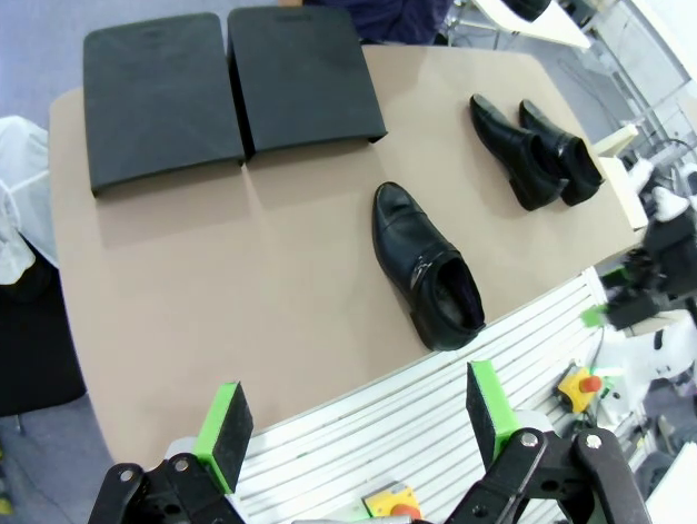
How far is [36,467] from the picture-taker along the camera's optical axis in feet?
3.158

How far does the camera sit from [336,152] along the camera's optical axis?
641 mm

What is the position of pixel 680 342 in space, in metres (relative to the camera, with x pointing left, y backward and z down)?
(-0.699, -0.628, 0.165)

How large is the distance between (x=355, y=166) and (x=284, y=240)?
180 mm

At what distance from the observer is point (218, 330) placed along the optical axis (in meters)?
0.496

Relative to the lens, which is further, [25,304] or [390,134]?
[25,304]

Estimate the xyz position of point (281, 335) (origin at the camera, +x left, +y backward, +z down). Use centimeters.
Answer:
(8.8, -52.1, 9.7)

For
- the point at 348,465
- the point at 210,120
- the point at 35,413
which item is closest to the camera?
the point at 210,120

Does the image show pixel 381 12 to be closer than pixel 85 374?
No

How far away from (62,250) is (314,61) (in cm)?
46.1

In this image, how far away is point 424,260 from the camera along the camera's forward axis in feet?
1.759

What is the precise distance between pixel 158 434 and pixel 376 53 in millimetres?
773

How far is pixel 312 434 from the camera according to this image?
62.1 cm

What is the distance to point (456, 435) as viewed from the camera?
27.30 inches

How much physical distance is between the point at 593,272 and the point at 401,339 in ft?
2.336

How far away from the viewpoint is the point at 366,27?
75.5 cm

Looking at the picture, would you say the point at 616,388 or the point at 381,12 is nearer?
the point at 381,12

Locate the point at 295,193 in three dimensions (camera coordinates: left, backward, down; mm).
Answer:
(80, -594, -103)

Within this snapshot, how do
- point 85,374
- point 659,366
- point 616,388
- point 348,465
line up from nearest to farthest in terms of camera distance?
1. point 85,374
2. point 348,465
3. point 659,366
4. point 616,388

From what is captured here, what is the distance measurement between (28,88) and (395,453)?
2.063 m

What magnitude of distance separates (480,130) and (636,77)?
115.82 inches

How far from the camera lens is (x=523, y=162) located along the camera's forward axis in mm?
692

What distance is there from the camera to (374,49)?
0.753 metres
